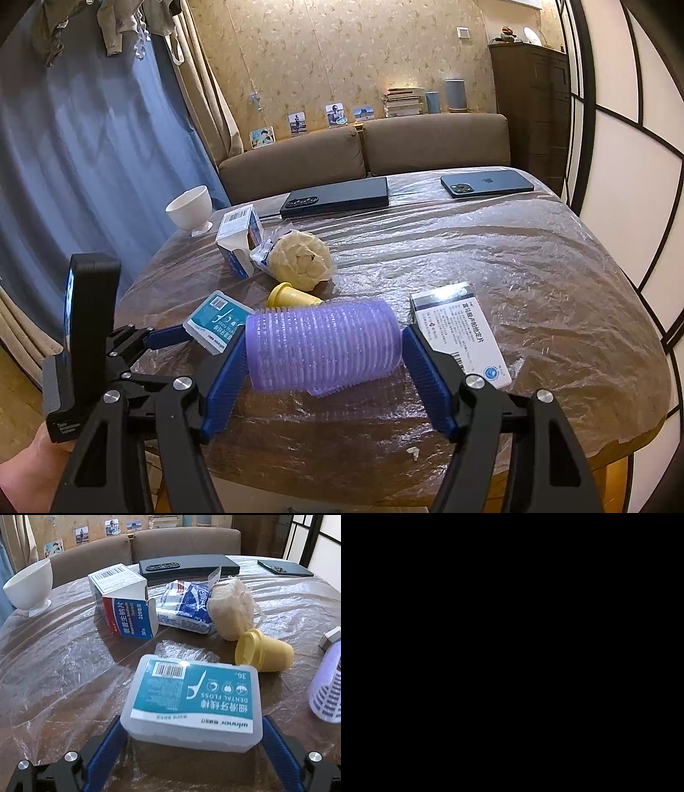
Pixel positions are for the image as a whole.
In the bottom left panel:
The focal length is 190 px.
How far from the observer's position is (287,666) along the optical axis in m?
0.128

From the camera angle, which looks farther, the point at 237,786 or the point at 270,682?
the point at 270,682

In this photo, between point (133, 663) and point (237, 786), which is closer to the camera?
point (237, 786)

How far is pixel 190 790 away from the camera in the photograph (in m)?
0.087

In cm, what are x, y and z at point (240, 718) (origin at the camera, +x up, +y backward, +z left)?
(-3.4, -9.0, -3.7)

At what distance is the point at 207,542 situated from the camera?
1349mm

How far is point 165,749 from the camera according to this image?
10.6 cm

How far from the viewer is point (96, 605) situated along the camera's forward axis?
0.226 meters

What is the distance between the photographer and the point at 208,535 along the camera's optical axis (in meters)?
1.311

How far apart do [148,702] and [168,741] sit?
0.081 feet

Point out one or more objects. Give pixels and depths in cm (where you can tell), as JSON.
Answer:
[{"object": "blue-white packet", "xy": [183, 606], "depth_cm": 17.1}, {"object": "white bowl", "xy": [30, 586]}, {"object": "crumpled beige wad", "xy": [231, 609], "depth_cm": 13.8}, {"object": "black flat case", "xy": [187, 567], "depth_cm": 25.8}, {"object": "opened medicine box", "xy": [123, 606], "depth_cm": 15.3}, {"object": "teal label", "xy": [194, 700], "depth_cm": 9.9}]

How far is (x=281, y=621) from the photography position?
0.625 ft

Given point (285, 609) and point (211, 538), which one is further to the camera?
point (211, 538)

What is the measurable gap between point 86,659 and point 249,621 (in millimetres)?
151

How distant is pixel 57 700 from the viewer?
0.436 ft

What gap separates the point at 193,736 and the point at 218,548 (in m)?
1.667

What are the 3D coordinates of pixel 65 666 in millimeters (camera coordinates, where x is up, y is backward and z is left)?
(-10, -159, 100)

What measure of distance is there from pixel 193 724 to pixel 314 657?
0.504 ft
